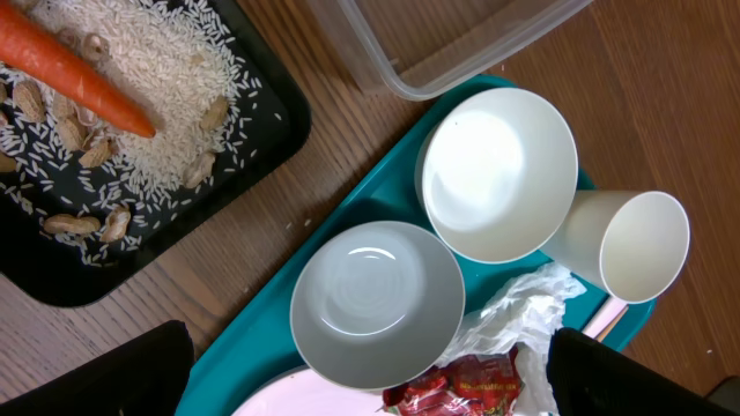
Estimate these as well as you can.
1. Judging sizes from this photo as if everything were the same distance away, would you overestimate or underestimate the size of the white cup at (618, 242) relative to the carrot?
Underestimate.
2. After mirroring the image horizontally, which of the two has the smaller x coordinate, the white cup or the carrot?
The white cup.
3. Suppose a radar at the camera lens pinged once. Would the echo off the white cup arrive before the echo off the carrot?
No.
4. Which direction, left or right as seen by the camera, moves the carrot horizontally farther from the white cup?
Left.
